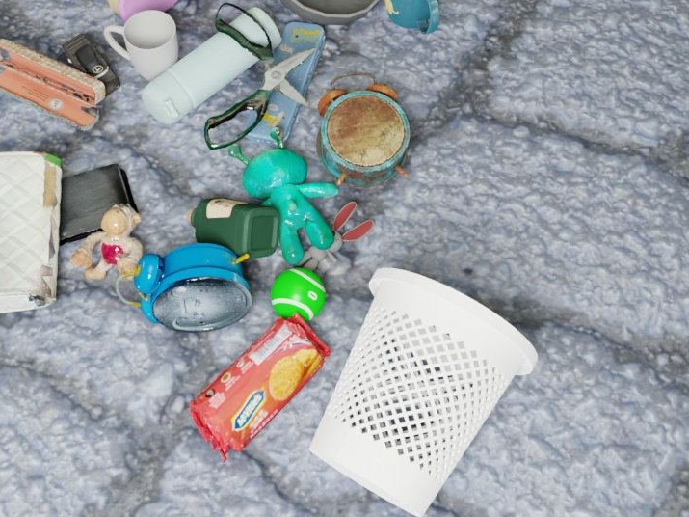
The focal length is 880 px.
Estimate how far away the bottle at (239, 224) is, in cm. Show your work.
Edges: (187, 218), (279, 236)
Actual size ≈ 11.5 cm
Size in the image = sqrt((279 - 187)^2 + (236 - 218)^2) = 94 px
Distance from the camera = focal length * actual size / size in the image = 880 * 11.5 / 94 = 107.7 cm
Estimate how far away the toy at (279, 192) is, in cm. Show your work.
Edges: (231, 146), (299, 264)
Actual size ≈ 17.2 cm
Size in the image = sqrt((299 - 231)^2 + (264 - 146)^2) = 136 px
Distance from the camera = focal length * actual size / size in the image = 880 * 17.2 / 136 = 111.3 cm
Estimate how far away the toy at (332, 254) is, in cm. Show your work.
Edges: (355, 202), (301, 267)
Actual size ≈ 10.6 cm
Size in the image = sqrt((355 - 301)^2 + (267 - 202)^2) = 85 px
Distance from the camera = focal length * actual size / size in the image = 880 * 10.6 / 85 = 109.7 cm
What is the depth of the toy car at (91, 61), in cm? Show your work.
Edges: (68, 40), (114, 91)
Actual size ≈ 9.6 cm
Size in the image = sqrt((114 - 68)^2 + (91 - 40)^2) = 69 px
Distance from the camera = focal length * actual size / size in the image = 880 * 9.6 / 69 = 122.4 cm
